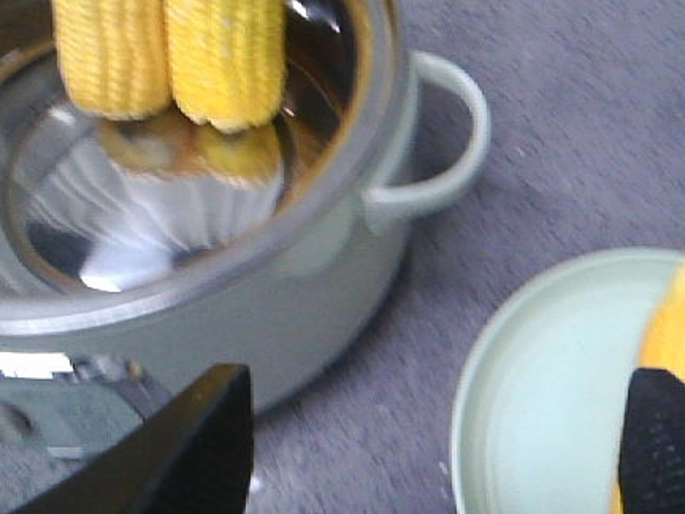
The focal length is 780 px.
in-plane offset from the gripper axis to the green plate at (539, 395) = 4.7 cm to the right, 13.2 cm down
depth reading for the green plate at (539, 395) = 36.6 cm
